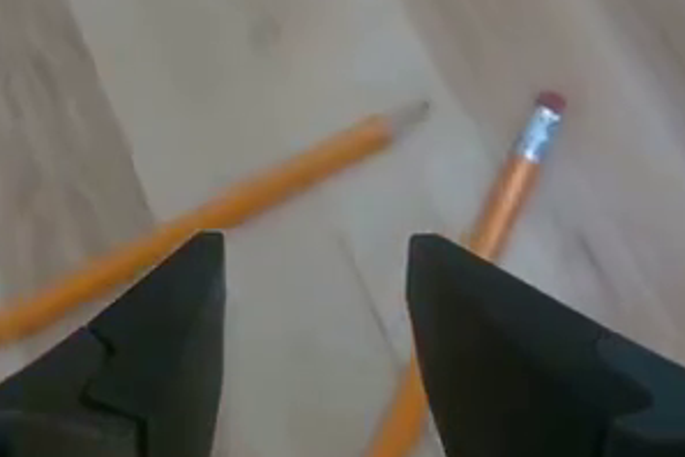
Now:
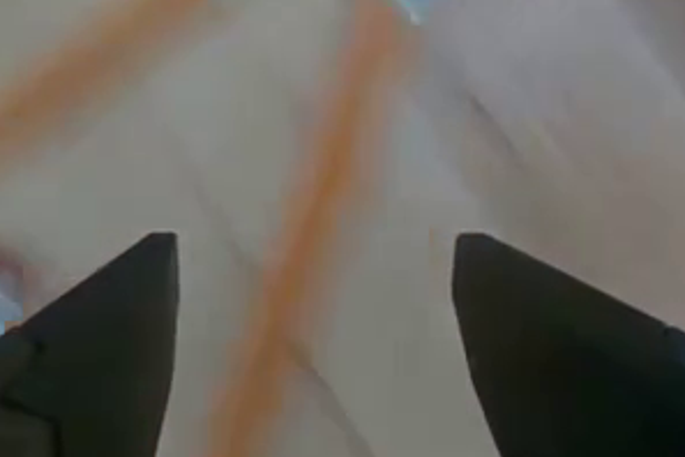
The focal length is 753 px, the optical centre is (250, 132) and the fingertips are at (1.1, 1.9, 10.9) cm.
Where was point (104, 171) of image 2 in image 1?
[286, 268]
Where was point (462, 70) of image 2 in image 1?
[574, 216]
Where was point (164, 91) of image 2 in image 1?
[344, 214]
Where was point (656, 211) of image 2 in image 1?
out of view
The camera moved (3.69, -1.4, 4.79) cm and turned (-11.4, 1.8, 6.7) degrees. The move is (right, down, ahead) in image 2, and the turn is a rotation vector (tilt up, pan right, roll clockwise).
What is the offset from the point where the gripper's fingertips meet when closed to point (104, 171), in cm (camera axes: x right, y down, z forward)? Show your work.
Same point in image 1: (286, 268)
Lens distortion: small
Without the rotation = (286, 268) rotated by (11.4, -1.8, -6.7) degrees = (269, 113)
Parallax in x = 269 - 104 = 165 px
Pixels from centre = 269 - 250 = 19 px
Depth = (focal length · move right - pixels from centre · move ahead) / parallax = (753 · 3.69 - 19 · 4.79) / 165 = (2778.57 - 91.01) / 165 = 2687.56 / 165 = 16.3 cm
Right of the camera = (x - centre x) · depth / focal length = (104 - 250) · 16.3 / 753 = -3.2 cm
Down from the camera = (y - centre y) · depth / focal length = (171 - 132) · 16.3 / 753 = 0.8 cm
Offset = (right, down, depth) - fingertips = (-3.2, 0.8, 16.3) - (1.1, 1.9, 10.9) = (-4.3, -1.1, 5.4) cm
Between the fingers? no
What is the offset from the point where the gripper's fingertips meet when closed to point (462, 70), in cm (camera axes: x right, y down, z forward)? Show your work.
Same point in image 1: (574, 216)
Lens distortion: small
Without the rotation = (574, 216) rotated by (11.4, -1.8, -6.7) degrees = (546, 29)
Parallax in x = 546 - 462 = 84 px
Pixels from centre = 546 - 250 = 296 px
Depth = (focal length · move right - pixels from centre · move ahead) / parallax = (753 · 3.69 - 296 · 4.79) / 84 = (2778.57 - 1417.84) / 84 = 1360.73 / 84 = 16.2 cm
Right of the camera = (x - centre x) · depth / focal length = (462 - 250) · 16.2 / 753 = 4.6 cm
Down from the camera = (y - centre y) · depth / focal length = (70 - 132) · 16.2 / 753 = -1.3 cm
Offset = (right, down, depth) - fingertips = (4.6, -1.3, 16.2) - (1.1, 1.9, 10.9) = (3.5, -3.2, 5.3) cm
Between the fingers? no
